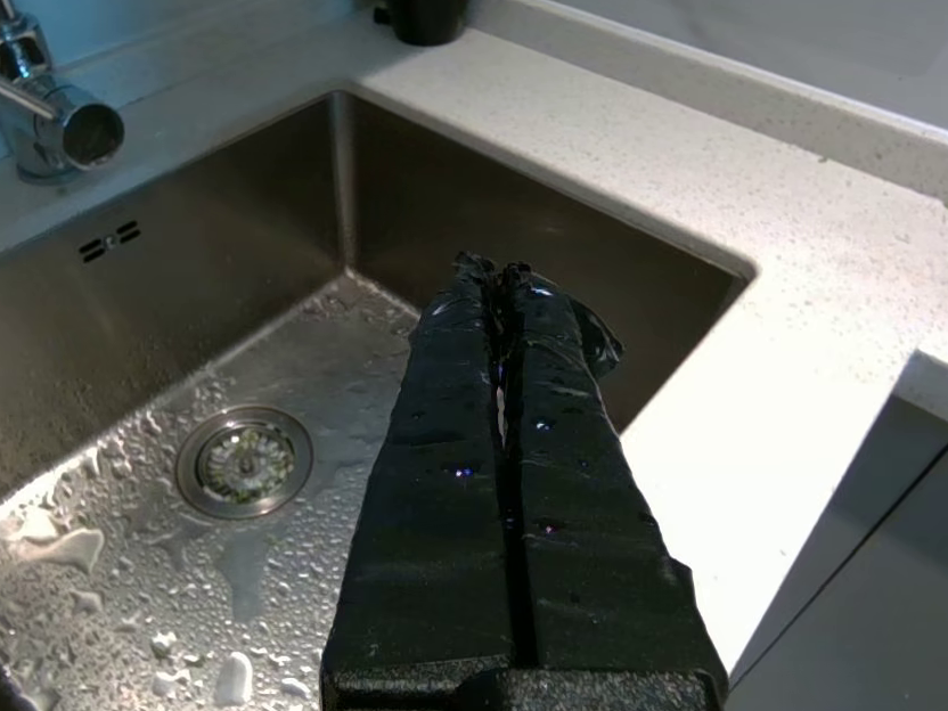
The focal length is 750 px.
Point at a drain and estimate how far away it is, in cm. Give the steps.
Position in the image: (243, 465)
Endpoints: (177, 463), (310, 463)
Size in pixels = 310 - 177 = 133 px
True size ≈ 11.3 cm
Distance from the camera = focal length * true size / size in pixels = 750 * 11.3 / 133 = 63.7 cm
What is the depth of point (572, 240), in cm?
58.5
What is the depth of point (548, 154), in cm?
58.0
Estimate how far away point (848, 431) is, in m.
0.40
